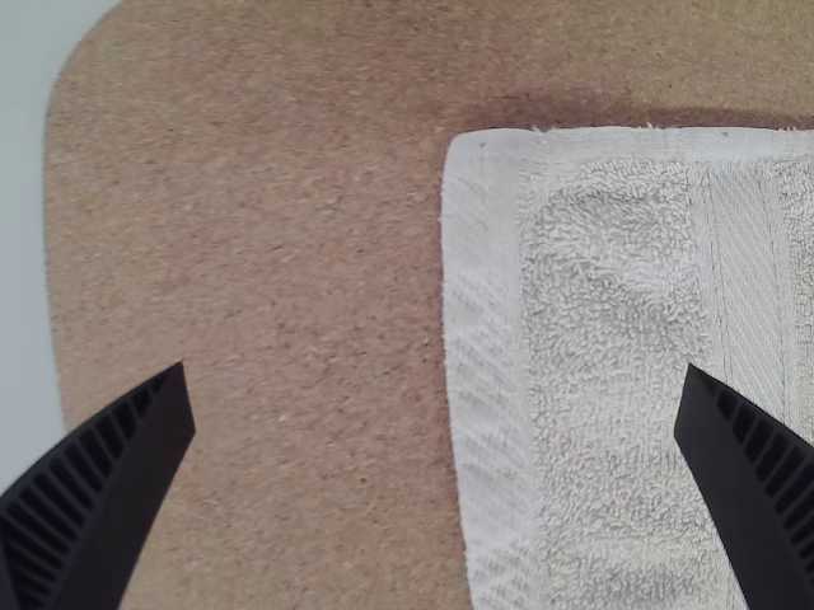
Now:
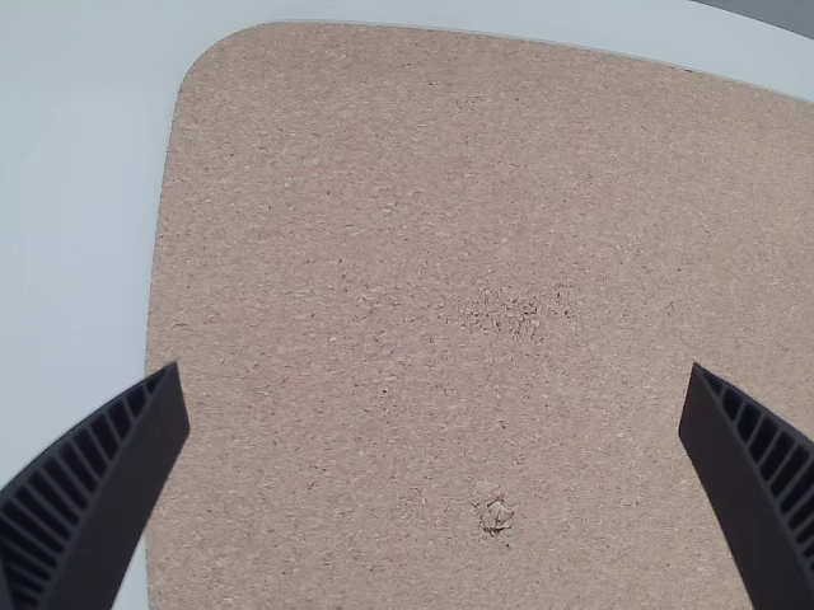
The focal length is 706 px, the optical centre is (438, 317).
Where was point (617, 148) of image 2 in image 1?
[666, 41]
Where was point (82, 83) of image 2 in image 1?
out of view
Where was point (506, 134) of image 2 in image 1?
[492, 52]
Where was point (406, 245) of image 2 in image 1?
[363, 261]
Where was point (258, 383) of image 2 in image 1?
[203, 488]
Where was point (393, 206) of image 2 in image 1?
[336, 203]
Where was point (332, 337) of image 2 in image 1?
[282, 415]
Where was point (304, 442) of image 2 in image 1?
[274, 557]
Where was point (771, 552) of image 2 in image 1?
on the gripper
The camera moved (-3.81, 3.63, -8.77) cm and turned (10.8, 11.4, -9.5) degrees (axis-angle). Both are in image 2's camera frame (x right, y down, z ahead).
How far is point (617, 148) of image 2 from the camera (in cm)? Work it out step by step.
In image 1: (666, 41)
Lens distortion: too large to triangulate
Estimated depth: about 26.7 cm
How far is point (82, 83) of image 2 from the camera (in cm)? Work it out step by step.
In image 1: out of view, so can't triangulate
Estimated depth: about 23.5 cm
